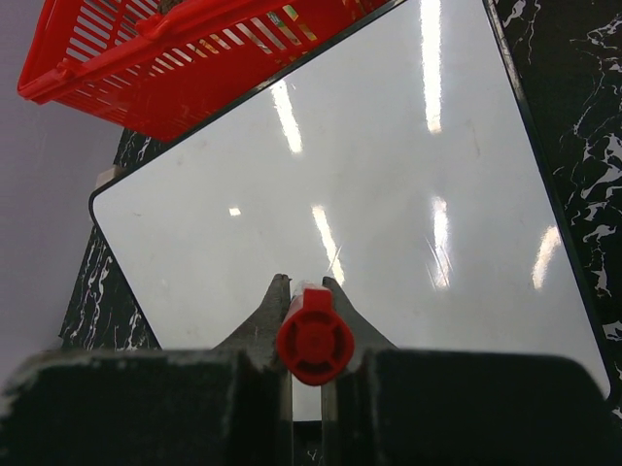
**What's the distance between the red marker at (315,340) and the point at (408,116) in centimeters? Number only.**
20.7

**What's the distance to the red marker at (315,340) from the camera position in centimeters? Number only.**
7.2

**What's the camera depth reading for the point at (224,334) in centimeters? Number only.**
38.2

**Which is farther away in this picture, the point at (541,294) or the point at (227,159)?**
point at (227,159)

**So how far away from us is the point at (408,116) in this picture in centimeters? Number only.**
24.4

**how far away is the point at (80,174) from the camera in this shot
In centimeters, please. Number only.**
76.9

**Can you tell if the point at (365,249) is closer to the camera than the point at (492,75)? Answer yes or no.**
No

